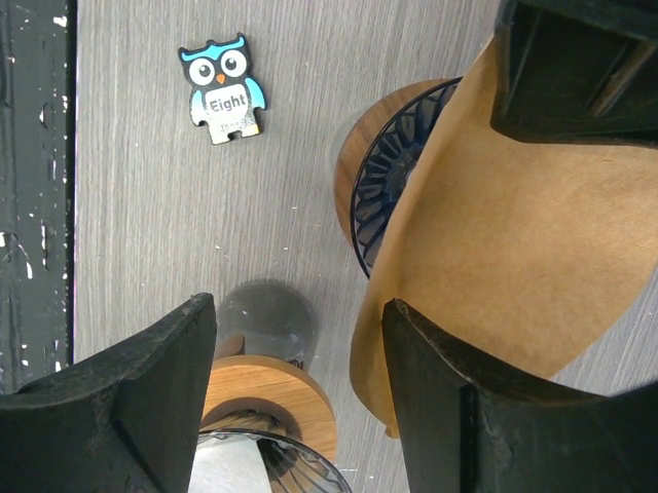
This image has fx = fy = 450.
Work out how far the spot at (50,245) is from the camera's viewpoint. Measure in centimeters. A rough figure will do. Just the number. -> 35
please estimate depth for the spot at (577,81)
Measure in centimeters. A rough figure will do. Just the number. -> 10
How far does the spot at (222,450) lie from the point of view of this shot? Measure in centimeters. A rough figure will do. Just the number. -> 19
I want to know how far the spot at (363,350) is from the camera. Measure in centimeters. A rough figure will do. Just the number. -> 15
Let me know the depth of the spot at (283,304). Measure in centimeters. A rough figure will do. Just the number. -> 38
Let me know whether the spot at (385,67) is farther from the camera than 80 centimetres. True or false? -> False
